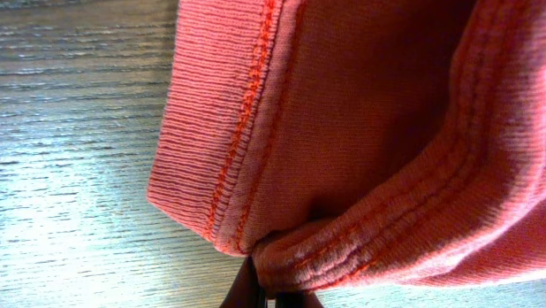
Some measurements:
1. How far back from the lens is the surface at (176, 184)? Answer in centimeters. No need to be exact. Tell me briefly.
The surface at (176, 184) lies at roughly 7 centimeters from the camera.
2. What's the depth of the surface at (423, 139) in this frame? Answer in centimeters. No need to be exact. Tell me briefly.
In this image, the depth of the surface at (423, 139) is roughly 7 centimeters.
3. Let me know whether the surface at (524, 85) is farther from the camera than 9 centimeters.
no
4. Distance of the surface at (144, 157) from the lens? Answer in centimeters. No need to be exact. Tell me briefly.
The distance from the camera to the surface at (144, 157) is 7 centimeters.
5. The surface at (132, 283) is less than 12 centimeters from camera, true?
yes
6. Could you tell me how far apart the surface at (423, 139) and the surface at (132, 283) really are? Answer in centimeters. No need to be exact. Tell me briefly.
The surface at (423, 139) and the surface at (132, 283) are 10 centimeters apart.
